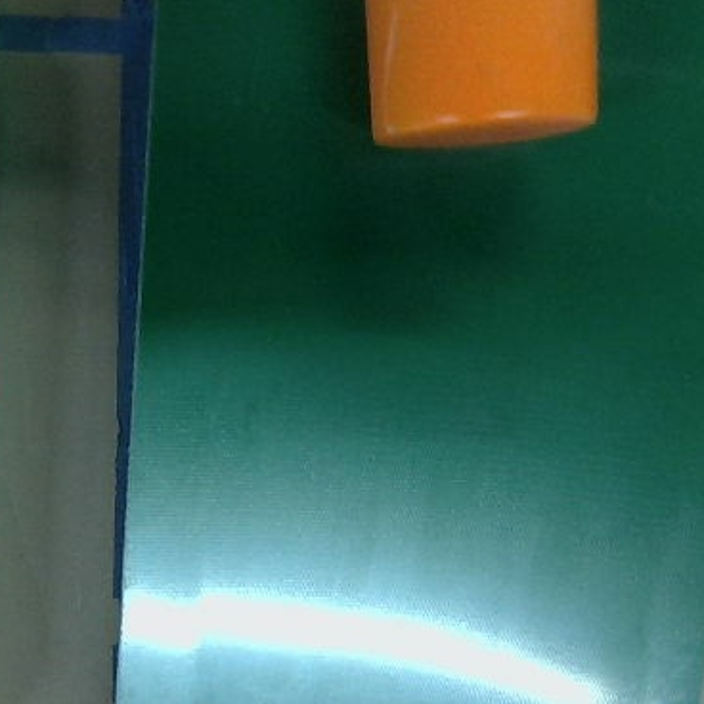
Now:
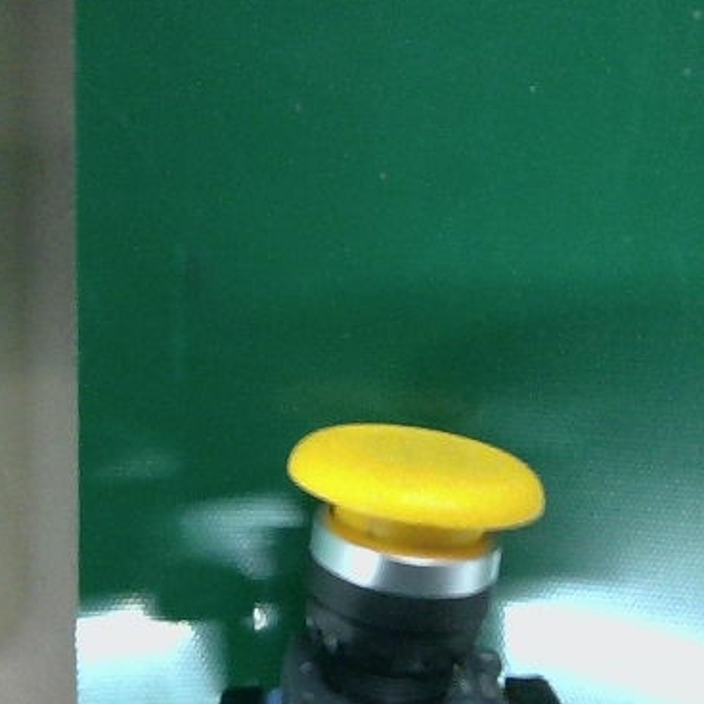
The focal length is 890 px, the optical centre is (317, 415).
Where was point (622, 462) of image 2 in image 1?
[522, 572]
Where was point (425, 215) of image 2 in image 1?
[385, 396]
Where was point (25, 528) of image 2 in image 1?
[45, 601]
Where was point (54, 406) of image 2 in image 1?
[74, 502]
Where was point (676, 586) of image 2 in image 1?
[559, 662]
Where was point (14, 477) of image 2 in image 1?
[38, 559]
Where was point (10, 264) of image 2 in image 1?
[44, 388]
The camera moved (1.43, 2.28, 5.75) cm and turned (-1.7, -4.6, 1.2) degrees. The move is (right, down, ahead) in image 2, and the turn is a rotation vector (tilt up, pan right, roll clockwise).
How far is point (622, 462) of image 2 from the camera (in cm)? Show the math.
Match in image 1: (522, 572)
Lens distortion: small
With the camera's turn undone = (522, 572) rotated by (1.7, 4.6, -1.2) degrees = (601, 543)
Disparity in y = 543 − 462 = 81 px
Pixels from centre = 543 − 415 = 128 px
Depth = (focal length × move down − pixels from centre × move ahead) / disparity = (890 × 2.28 − 128 × 5.75) / 81 = (2029.2 − 736) / 81 = 1293.2 / 81 = 16.0 cm
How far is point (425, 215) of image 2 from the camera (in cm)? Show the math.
Match in image 1: (385, 396)
Lens distortion: small
With the camera's turn undone = (385, 396) rotated by (1.7, 4.6, -1.2) degrees = (457, 367)
Disparity in y = 367 − 215 = 152 px
Pixels from centre = 367 − 415 = -48 px
Depth = (focal length × move down − pixels from centre × move ahead) / disparity = (890 × 2.28 − (-48) × 5.75) / 152 = (2029.2 − (-276)) / 152 = 2305.2 / 152 = 15.2 cm
